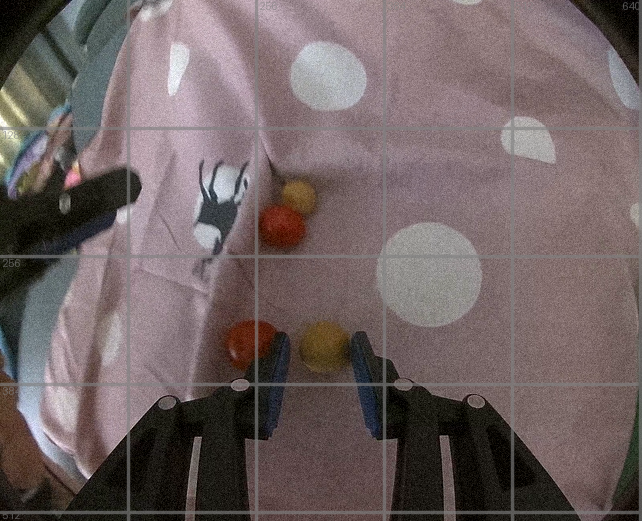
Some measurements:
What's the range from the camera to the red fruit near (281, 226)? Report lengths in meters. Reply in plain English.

About 0.157 m from the camera.

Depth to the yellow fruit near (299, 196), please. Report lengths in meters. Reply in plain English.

The depth is 0.166 m.

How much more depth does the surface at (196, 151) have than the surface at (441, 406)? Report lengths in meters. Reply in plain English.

I'd say 0.123 m.

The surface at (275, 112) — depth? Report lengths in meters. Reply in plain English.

Close to 0.161 m.

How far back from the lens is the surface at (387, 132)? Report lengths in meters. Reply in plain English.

Roughly 0.161 m.

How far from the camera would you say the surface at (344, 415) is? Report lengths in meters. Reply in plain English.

Close to 0.119 m.

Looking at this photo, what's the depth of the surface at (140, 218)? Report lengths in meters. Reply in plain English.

That's 0.225 m.

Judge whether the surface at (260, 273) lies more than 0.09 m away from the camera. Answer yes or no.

Yes

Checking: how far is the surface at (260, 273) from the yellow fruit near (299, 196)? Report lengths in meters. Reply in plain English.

Around 0.059 m, point to point.

